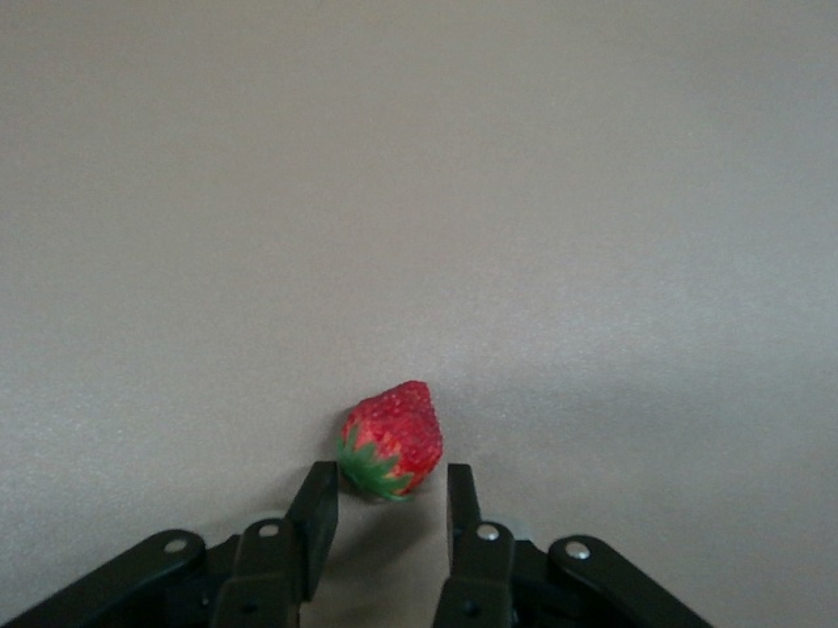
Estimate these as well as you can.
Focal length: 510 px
Before I pick it up, is the small red strawberry seen at (390,437) wider than 0.016m? (yes/no)
Answer: yes
